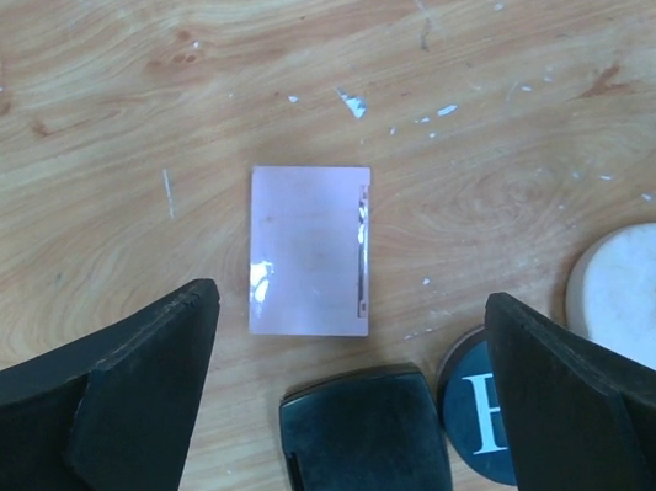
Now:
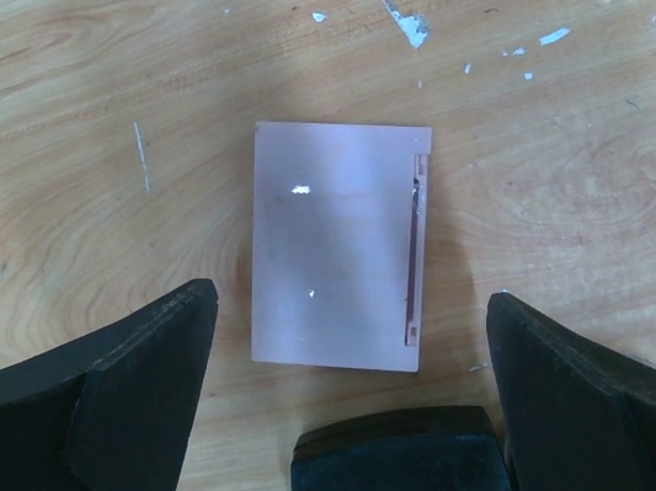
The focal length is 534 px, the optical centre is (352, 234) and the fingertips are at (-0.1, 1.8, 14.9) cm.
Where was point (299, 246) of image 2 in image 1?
[283, 251]
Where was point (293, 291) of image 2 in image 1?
[278, 282]
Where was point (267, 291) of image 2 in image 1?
[260, 283]
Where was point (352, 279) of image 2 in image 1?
[319, 272]
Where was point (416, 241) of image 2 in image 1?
[363, 246]
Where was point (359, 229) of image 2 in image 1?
[323, 237]
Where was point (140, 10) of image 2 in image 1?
[171, 94]
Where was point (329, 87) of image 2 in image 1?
[300, 144]
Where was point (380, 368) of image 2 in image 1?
[340, 334]
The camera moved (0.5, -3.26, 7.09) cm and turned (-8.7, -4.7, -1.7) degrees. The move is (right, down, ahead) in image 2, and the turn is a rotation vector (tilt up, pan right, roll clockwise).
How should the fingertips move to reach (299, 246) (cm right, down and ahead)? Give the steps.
In image 1: (283, 251)
Lens distortion: small
With the camera's turn undone = (283, 251) rotated by (8.7, 4.7, 1.7) degrees = (328, 168)
Disparity in y = 168 - 246 = -78 px
Pixels from centre = 168 - 234 = -66 px
Depth = (focal length × move down - pixels from centre × move ahead) / disparity = (534 × (-3.26) - (-66) × 7.09) / (-78) = (-1740.84 - (-467.94)) / (-78) = -1272.9 / (-78) = 16.3 cm
Right of the camera = (x - centre x) × depth / focal length = (299 - 352) × 16.3 / 534 = -1.6 cm
Down from the camera = (y - centre y) × depth / focal length = (246 - 234) × 16.3 / 534 = 0.4 cm
From the fingertips = (right, down, depth) - fingertips = (-1.6, 0.4, 16.3) - (-0.1, 1.8, 14.9) = (-1.5, -1.4, 1.4) cm
Between the fingers? no
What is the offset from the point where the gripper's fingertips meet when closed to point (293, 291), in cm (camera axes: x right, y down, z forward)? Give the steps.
In image 1: (278, 282)
Lens distortion: small
With the camera's turn undone = (278, 282) rotated by (8.7, 4.7, 1.7) degrees = (322, 199)
Disparity in y = 199 - 291 = -92 px
Pixels from centre = 199 - 234 = -35 px
Depth = (focal length × move down - pixels from centre × move ahead) / disparity = (534 × (-3.26) - (-35) × 7.09) / (-92) = (-1740.84 - (-248.15)) / (-92) = -1492.69 / (-92) = 16.2 cm
Right of the camera = (x - centre x) × depth / focal length = (293 - 352) × 16.2 / 534 = -1.8 cm
Down from the camera = (y - centre y) × depth / focal length = (291 - 234) × 16.2 / 534 = 1.7 cm
From the fingertips = (right, down, depth) - fingertips = (-1.8, 1.7, 16.2) - (-0.1, 1.8, 14.9) = (-1.7, -0.1, 1.3) cm
Between the fingers? maybe
